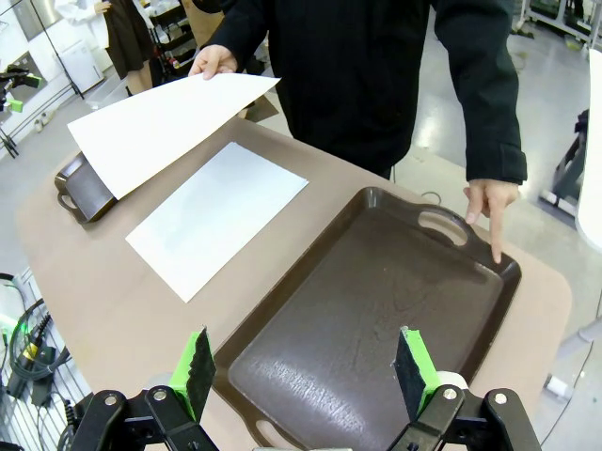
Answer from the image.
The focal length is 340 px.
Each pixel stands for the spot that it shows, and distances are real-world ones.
how far the spot at <26, 297> from the spot at <417, 381>
Answer:
40.4 in
How much further away from here is the spot at <136, 69> than the spot at <26, 297>?
Answer:
45.5 in
What's farther from the viewpoint: the spot at <396, 40> or the spot at <357, 121>?
Answer:
the spot at <357, 121>
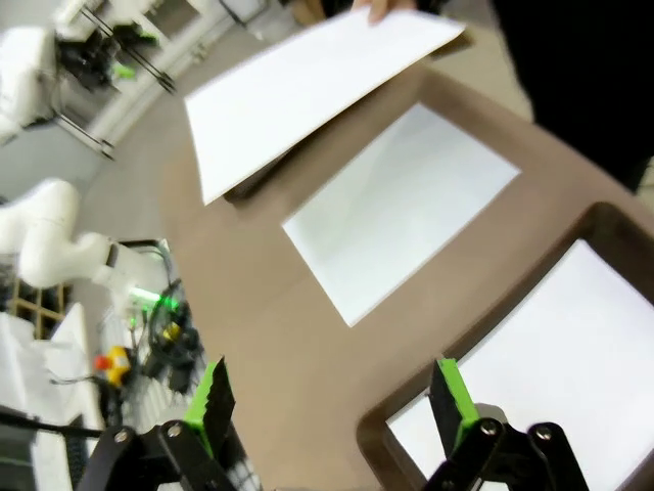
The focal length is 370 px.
how far the spot at <103, 174> from the spot at <407, 62>
Answer:
177.0 in
What's farther from the viewpoint: the spot at <103, 174> or the spot at <506, 91>?
Answer:
the spot at <103, 174>
